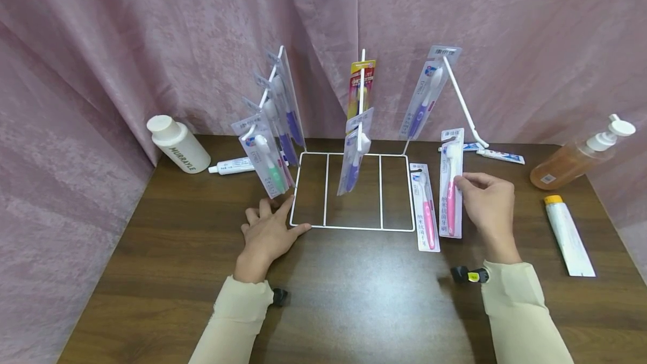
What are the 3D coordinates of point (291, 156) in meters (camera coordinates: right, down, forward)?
(-0.059, -0.054, 0.485)

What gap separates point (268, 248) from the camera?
42.2 centimetres

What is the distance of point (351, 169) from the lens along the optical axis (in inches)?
16.02

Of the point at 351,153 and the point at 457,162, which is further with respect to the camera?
the point at 457,162

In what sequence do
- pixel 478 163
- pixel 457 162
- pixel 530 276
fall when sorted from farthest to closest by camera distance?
pixel 478 163
pixel 457 162
pixel 530 276

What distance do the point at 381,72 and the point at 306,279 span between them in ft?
1.459

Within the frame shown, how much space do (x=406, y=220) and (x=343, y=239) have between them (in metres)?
0.137

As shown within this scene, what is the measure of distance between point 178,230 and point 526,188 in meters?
0.756

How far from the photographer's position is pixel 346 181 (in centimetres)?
44.1

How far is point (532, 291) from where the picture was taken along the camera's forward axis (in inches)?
12.93

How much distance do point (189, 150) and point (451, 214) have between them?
1.817 ft

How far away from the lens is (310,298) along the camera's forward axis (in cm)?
46.3

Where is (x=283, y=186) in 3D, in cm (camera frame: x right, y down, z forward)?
(-7.2, 1.0, 46.8)

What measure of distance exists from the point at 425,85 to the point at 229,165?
445mm

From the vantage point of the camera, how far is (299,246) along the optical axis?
520mm

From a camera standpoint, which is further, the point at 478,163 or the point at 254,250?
the point at 478,163

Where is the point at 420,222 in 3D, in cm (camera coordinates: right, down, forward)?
(19.9, 9.3, 52.9)

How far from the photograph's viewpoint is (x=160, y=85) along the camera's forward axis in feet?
1.691

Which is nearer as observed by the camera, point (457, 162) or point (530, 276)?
point (530, 276)

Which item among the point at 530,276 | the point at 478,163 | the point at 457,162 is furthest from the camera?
the point at 478,163

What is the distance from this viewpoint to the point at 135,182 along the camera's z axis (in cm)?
58.8

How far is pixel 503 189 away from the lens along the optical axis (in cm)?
39.4

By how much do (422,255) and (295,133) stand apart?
1.184 feet
